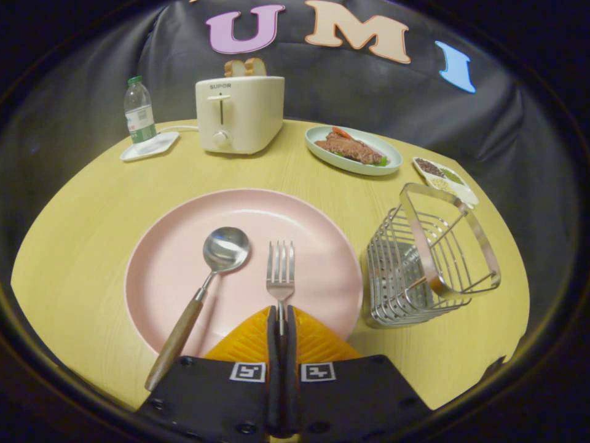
Question: Which has the lower depth value, pixel column 367, row 191 or pixel column 353, row 226?
Answer: Pixel column 353, row 226

Question: Which has the lower depth value, pixel column 188, row 272 or pixel column 172, row 195?
Answer: Pixel column 188, row 272

Question: Which has the lower depth value, pixel column 190, row 210 or pixel column 134, row 162?
Answer: Pixel column 190, row 210

